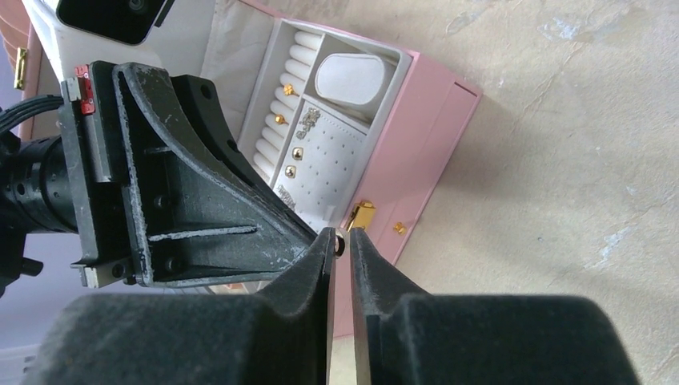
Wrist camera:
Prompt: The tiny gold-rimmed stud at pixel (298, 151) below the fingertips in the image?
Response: No.

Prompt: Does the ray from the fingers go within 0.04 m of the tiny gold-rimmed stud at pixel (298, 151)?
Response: no

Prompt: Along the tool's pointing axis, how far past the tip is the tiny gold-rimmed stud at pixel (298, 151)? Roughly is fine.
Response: Roughly 12 cm.

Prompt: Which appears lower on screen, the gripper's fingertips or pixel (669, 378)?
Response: Pixel (669, 378).

